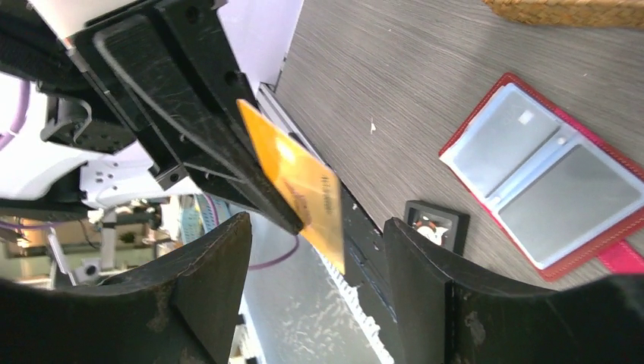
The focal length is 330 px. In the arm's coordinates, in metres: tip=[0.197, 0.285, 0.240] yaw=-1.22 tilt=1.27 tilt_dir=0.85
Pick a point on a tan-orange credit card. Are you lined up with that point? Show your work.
Tan-orange credit card: pixel (302, 178)
Going straight down, the gripper lands at: (317, 220)
Error right in the image ≈ 0.014 m, after correcting for the viewing angle (in raw pixels, the point is left of the landing spot)
Error up in the image ≈ 0.016 m
Image right, in the arm's axes = (cos(yaw), sin(yaw)) = (cos(-1.22), sin(-1.22)) = (0.344, -0.939)
Image up, in the arm's axes = (-sin(yaw), cos(yaw)) = (0.939, 0.344)
Move = error right × image right + error up × image up = 0.014 × (0.344, -0.939) + 0.016 × (0.939, 0.344) = (0.020, -0.008) m
Target = tip + move = (0.197, 0.285) + (0.020, -0.008) = (0.217, 0.277) m
Distance to move = √(0.020² + (-0.008)²) = 0.022 m
Lined up (within 0.02 m)? 0.022 ≥ 0.02, so no
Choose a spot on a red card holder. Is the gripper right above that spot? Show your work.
Red card holder: pixel (602, 243)
Going straight down, the gripper lands at: (317, 220)
Error right in the image ≈ 0.038 m
Error up in the image ≈ -0.016 m
Image right, in the arm's axes = (cos(yaw), sin(yaw)) = (cos(-1.22), sin(-1.22)) = (0.344, -0.939)
Image up, in the arm's axes = (-sin(yaw), cos(yaw)) = (0.939, 0.344)
Move = error right × image right + error up × image up = 0.038 × (0.344, -0.939) + (-0.016) × (0.939, 0.344) = (-0.002, -0.041) m
Target = tip + move = (0.197, 0.285) + (-0.002, -0.041) = (0.195, 0.244) m
Distance to move = √((-0.002)² + (-0.041)²) = 0.041 m
Lined up (within 0.02 m)? 0.041 ≥ 0.02, so no
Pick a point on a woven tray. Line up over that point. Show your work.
Woven tray: pixel (528, 14)
Going straight down, the gripper lands at: (317, 220)
Error right in the image ≈ 0.005 m
Error up in the image ≈ 0.178 m
Image right, in the arm's axes = (cos(yaw), sin(yaw)) = (cos(-1.22), sin(-1.22)) = (0.344, -0.939)
Image up, in the arm's axes = (-sin(yaw), cos(yaw)) = (0.939, 0.344)
Move = error right × image right + error up × image up = 0.005 × (0.344, -0.939) + 0.178 × (0.939, 0.344) = (0.169, 0.057) m
Target = tip + move = (0.197, 0.285) + (0.169, 0.057) = (0.366, 0.342) m
Distance to move = √(0.169² + 0.057²) = 0.178 m
Lined up already (within 0.02 m)? 0.178 ≥ 0.02, so no
